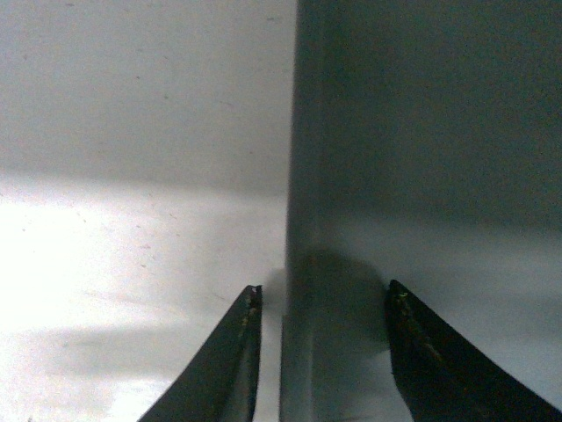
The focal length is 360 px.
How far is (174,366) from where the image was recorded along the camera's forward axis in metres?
0.10

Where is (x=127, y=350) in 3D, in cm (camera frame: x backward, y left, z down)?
(-10.1, 4.6, 3.8)

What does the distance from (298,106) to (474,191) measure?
2.22 inches

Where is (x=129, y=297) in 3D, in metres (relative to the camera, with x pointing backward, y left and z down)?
(-0.101, 0.046, 0.022)

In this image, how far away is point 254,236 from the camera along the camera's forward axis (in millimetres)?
100

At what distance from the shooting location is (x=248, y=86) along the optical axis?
0.10 meters

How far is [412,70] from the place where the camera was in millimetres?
101

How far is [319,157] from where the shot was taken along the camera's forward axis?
0.10 meters

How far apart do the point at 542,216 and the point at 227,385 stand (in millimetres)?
101

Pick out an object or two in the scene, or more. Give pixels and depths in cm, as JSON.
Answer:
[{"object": "shelf", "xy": [132, 132], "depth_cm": 9.9}, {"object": "tray", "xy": [422, 132], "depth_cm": 10.1}]

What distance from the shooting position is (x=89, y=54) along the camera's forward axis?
0.10 meters

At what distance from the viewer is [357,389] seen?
100 mm

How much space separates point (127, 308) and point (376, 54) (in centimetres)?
10.2

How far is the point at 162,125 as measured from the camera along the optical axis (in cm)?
9.9

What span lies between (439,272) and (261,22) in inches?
3.45
